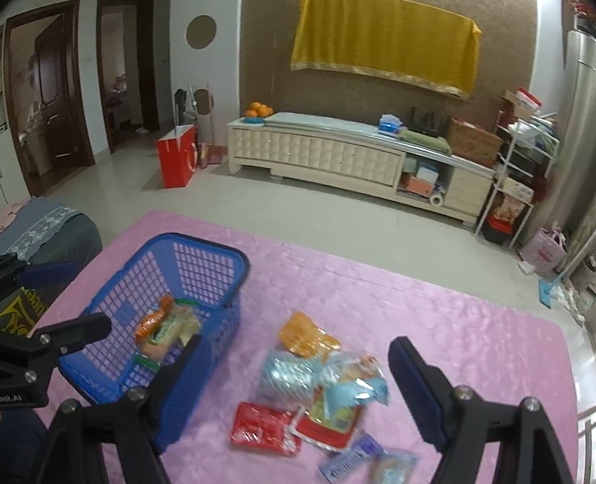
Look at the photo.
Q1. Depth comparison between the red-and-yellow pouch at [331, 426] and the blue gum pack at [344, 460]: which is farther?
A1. The red-and-yellow pouch, it's more distant.

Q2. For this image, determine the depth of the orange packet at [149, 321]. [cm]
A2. It's about 34.9 centimetres away.

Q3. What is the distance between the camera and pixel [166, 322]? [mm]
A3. 364 millimetres from the camera.

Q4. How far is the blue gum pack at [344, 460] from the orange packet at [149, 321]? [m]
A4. It's about 0.338 metres.

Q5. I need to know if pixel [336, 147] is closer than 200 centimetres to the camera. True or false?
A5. true

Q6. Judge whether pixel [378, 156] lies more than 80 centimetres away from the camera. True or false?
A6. true

